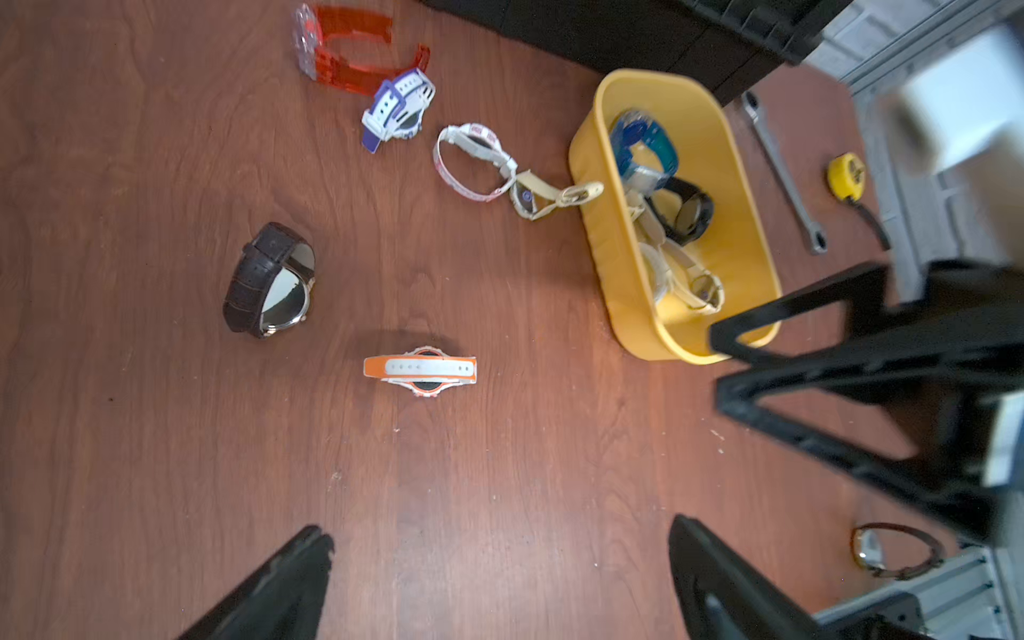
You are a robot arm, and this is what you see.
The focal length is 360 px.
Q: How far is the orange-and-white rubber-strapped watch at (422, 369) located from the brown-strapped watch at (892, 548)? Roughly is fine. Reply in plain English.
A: 0.60 m
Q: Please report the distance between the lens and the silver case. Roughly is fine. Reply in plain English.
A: Roughly 0.19 m from the viewpoint.
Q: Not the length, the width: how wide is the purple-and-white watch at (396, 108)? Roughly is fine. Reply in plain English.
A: Roughly 0.04 m.
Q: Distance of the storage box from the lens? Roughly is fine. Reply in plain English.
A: Somewhere near 0.32 m.
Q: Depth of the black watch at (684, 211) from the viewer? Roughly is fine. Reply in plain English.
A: Close to 0.37 m.
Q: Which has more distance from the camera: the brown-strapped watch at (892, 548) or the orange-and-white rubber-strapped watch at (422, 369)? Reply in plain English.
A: My answer is the brown-strapped watch.
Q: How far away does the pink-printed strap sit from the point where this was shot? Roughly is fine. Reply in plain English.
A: About 0.31 m from the camera.
